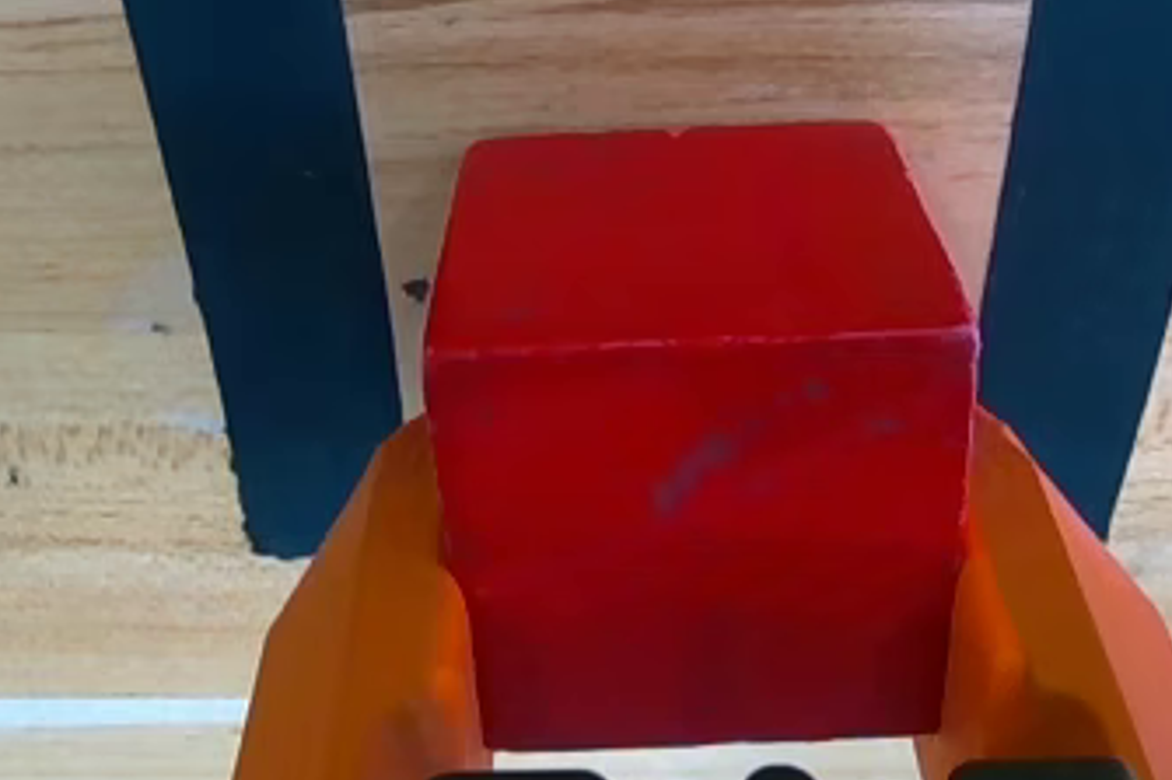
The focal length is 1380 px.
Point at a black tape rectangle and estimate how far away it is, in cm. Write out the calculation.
Pixel: (239, 50)
Edge pixels: (140, 76), (345, 27)
Size in the image = sqrt((345 - 140)^2 + (76 - 27)^2) = 211 px
True size ≈ 2.0 cm
Distance from the camera = focal length * true size / size in the image = 1380 * 2.0 / 211 = 13.1 cm
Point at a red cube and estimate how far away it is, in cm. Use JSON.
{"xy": [701, 435], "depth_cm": 10.2}
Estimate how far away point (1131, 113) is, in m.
0.13
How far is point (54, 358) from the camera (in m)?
0.15
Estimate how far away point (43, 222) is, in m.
0.14
